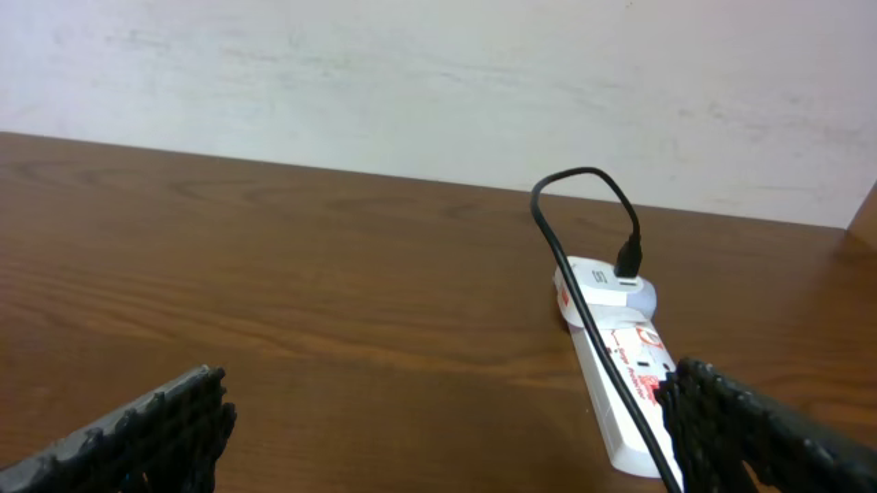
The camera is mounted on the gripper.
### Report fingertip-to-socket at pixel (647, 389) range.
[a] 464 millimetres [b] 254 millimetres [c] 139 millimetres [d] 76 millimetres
b

